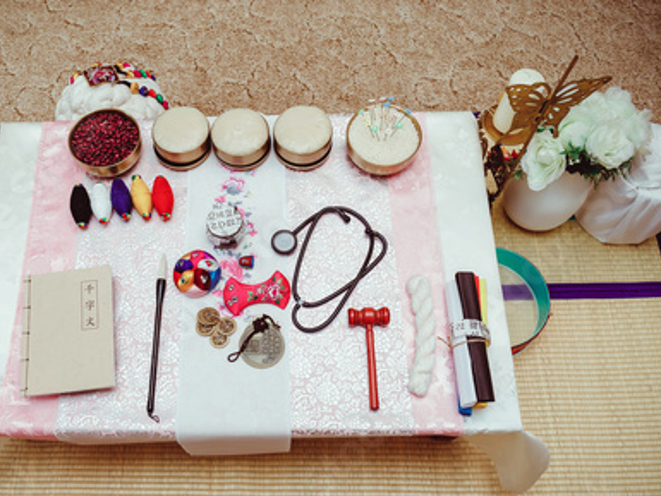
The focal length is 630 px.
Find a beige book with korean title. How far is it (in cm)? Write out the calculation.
Pixel: (67, 332)
Endpoints: (59, 393), (76, 270)
Apparent size = sqrt((76 - 59)^2 + (393 - 270)^2) = 124 px
Actual size: about 25.3 cm
Distance from the camera = focal length * actual size / apparent size = 630 * 25.3 / 124 = 128.5 cm
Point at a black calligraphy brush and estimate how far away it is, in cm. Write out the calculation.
Pixel: (157, 338)
Endpoints: (151, 419), (163, 254)
Apparent size = sqrt((163 - 151)^2 + (419 - 254)^2) = 165 px
Actual size: about 33.4 cm
Distance from the camera = focal length * actual size / apparent size = 630 * 33.4 / 165 = 127.5 cm
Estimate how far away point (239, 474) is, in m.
1.626
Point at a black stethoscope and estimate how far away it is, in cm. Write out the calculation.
Pixel: (349, 287)
Endpoints: (297, 326), (349, 208)
Apparent size = sqrt((349 - 297)^2 + (326 - 208)^2) = 129 px
Actual size: about 27.4 cm
Distance from the camera = focal length * actual size / apparent size = 630 * 27.4 / 129 = 133.8 cm
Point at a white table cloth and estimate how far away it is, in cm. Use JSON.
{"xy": [308, 381], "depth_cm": 123.1}
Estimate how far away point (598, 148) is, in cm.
142.5
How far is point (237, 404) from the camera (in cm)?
122.0
